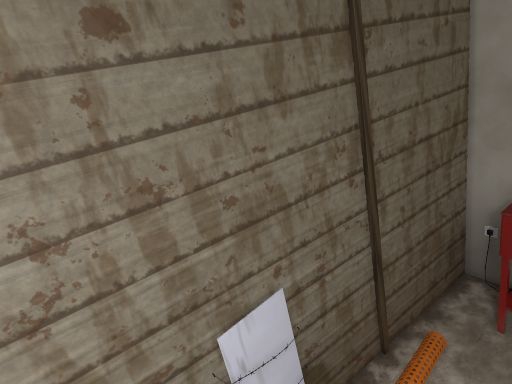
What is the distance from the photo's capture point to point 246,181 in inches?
50.09

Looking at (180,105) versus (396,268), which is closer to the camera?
(180,105)

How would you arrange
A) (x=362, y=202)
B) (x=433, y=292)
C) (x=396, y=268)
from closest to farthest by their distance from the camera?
(x=362, y=202) < (x=396, y=268) < (x=433, y=292)

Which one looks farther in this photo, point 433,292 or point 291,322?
point 433,292

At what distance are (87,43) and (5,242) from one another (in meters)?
0.605

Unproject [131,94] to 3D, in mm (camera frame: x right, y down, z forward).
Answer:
(-391, -306, 985)

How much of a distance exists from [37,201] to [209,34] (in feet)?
2.500

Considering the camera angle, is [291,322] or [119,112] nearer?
[119,112]

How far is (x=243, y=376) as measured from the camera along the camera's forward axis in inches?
53.95

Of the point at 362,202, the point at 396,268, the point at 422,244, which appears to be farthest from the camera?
the point at 422,244

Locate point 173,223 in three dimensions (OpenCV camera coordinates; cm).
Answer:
(-29.9, 11.4, 113.5)

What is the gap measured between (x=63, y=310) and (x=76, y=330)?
0.282 ft

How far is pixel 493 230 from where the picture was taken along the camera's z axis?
231.5 centimetres

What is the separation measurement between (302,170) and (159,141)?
2.167 feet

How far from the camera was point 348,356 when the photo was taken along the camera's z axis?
1896 mm

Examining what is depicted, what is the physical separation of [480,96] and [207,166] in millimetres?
1992

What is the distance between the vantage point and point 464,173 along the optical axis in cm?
230.8

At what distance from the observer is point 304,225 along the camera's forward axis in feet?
4.926

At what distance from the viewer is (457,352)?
6.507ft

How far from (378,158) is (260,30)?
3.109 feet

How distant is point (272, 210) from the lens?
1.378 m

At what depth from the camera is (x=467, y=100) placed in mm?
2155

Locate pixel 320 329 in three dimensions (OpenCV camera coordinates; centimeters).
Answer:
(35.0, 74.7, 170.4)
